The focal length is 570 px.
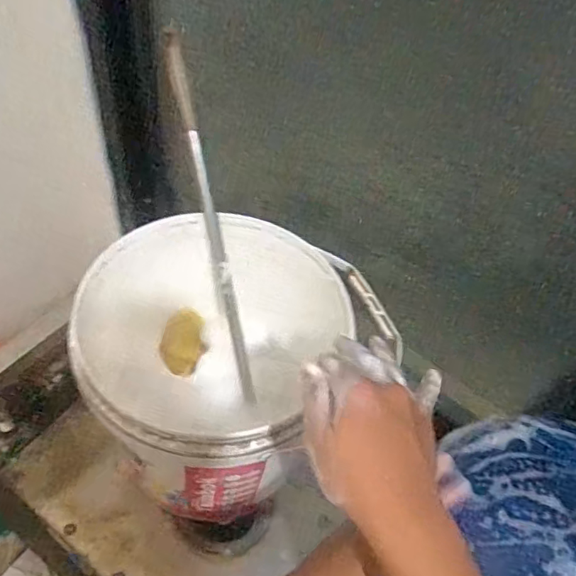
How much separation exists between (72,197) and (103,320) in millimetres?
538

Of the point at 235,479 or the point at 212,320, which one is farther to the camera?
the point at 212,320

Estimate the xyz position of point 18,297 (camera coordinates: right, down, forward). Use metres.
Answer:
(-0.553, 0.022, 1.127)

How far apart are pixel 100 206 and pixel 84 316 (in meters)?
0.572

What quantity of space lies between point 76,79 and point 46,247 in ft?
1.047

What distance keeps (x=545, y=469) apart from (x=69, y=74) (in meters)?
0.970

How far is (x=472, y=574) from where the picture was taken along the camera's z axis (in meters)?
0.349

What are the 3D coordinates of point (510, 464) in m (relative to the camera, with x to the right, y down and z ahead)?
(0.175, 0.142, 0.452)

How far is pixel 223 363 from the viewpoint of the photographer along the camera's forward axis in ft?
2.633

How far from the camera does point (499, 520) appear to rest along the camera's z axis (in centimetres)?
42.0

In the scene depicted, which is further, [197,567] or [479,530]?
[197,567]

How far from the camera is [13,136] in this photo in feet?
3.355

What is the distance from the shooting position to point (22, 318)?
3.766 ft

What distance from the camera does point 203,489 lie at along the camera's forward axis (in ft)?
2.068

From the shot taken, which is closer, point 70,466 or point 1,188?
point 70,466

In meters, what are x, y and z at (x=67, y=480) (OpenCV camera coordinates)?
(-0.324, 0.283, 0.779)

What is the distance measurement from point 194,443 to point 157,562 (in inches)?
11.98

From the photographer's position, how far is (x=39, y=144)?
1060 millimetres

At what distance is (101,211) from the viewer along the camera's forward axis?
1.170 meters

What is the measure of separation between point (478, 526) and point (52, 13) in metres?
0.970

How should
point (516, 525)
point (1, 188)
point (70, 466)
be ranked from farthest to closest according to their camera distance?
point (1, 188) → point (70, 466) → point (516, 525)

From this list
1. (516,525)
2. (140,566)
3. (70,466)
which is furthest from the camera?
(70,466)

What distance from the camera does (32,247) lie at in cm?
112.0
